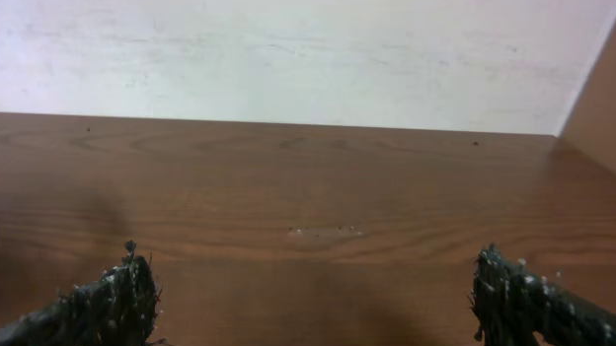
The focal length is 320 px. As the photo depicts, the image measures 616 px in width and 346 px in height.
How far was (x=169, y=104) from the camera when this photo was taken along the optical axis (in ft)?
1.87

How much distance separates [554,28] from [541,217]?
1.152ft

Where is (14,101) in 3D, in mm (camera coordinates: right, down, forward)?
(-511, -125, 552)

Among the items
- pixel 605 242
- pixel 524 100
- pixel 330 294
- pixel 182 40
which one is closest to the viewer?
pixel 330 294

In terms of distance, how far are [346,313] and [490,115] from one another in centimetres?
51.3

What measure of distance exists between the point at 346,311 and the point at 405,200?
0.19 metres

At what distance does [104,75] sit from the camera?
53.7cm

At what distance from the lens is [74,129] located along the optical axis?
55.4cm

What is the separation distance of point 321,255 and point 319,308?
0.200 ft

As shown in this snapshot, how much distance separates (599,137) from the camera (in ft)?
1.83

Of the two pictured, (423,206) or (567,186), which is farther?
(567,186)

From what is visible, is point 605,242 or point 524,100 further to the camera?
point 524,100

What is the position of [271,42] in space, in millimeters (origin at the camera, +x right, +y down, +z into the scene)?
(-59, -214, 524)

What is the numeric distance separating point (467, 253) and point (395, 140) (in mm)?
271

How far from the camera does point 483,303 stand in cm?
8.6

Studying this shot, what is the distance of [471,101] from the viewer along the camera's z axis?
590mm

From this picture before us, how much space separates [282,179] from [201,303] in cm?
20.8

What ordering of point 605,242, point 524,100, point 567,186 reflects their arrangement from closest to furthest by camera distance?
point 605,242, point 567,186, point 524,100

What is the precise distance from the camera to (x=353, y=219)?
1.242ft

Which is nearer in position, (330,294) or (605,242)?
(330,294)

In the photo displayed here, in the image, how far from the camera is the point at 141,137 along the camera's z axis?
0.54m

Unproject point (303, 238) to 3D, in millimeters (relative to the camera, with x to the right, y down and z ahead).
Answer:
(-5, 71, 349)

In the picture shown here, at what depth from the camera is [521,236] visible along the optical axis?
14.31 inches
